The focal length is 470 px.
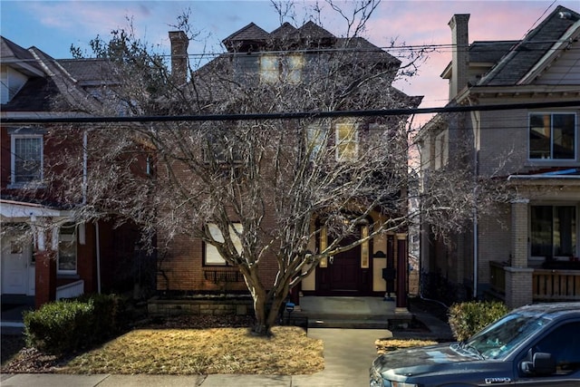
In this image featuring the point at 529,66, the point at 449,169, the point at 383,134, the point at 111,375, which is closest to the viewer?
the point at 111,375

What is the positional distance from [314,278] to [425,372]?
389 inches

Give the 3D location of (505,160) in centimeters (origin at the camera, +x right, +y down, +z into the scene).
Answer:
(598, -91, 1295)

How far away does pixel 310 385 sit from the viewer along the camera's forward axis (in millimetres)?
7758

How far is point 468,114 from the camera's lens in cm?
1496

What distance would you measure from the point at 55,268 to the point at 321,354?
25.3ft

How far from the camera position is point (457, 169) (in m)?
12.1

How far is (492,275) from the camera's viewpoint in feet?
45.5

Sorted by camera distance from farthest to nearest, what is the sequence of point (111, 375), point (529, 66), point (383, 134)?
1. point (529, 66)
2. point (383, 134)
3. point (111, 375)

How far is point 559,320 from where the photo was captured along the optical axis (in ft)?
16.6

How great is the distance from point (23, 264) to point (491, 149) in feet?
50.2

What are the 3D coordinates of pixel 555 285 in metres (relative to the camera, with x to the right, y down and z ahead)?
(7.02, 2.45, 12.34)

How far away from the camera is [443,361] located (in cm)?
534

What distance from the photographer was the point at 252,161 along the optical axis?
1005 cm

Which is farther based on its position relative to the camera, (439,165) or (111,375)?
(439,165)

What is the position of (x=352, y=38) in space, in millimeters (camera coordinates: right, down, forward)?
(1369, -3418, 10273)

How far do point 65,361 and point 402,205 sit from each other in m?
7.93

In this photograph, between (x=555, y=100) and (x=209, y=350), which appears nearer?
(x=209, y=350)

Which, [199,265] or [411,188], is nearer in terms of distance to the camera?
[411,188]

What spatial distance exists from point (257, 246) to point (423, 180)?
13.5 feet

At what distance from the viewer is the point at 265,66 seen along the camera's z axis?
1110 cm

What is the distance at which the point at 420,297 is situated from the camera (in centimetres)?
1838

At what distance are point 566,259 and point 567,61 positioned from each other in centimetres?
603
